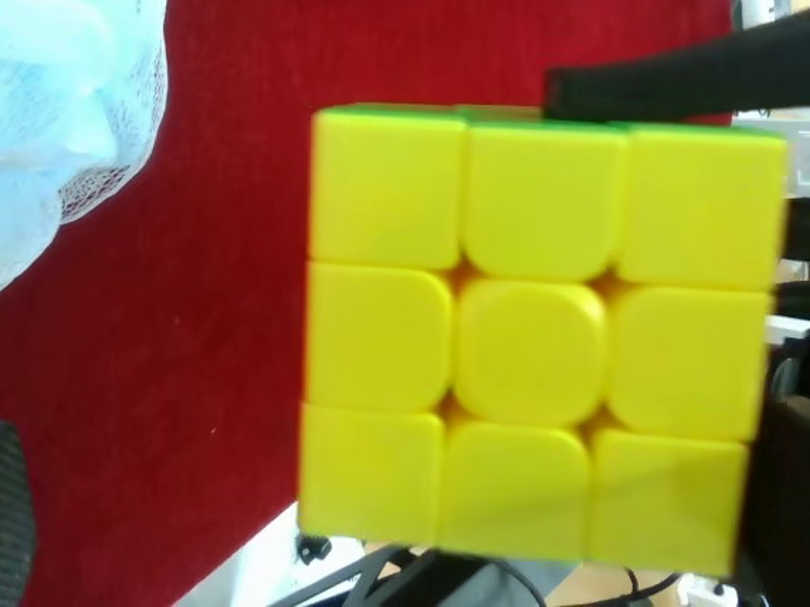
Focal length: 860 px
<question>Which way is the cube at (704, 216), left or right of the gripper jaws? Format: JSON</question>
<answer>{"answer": "right"}</answer>
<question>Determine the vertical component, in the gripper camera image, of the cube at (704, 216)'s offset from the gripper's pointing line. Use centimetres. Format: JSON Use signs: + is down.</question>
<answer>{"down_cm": -3.6}</answer>
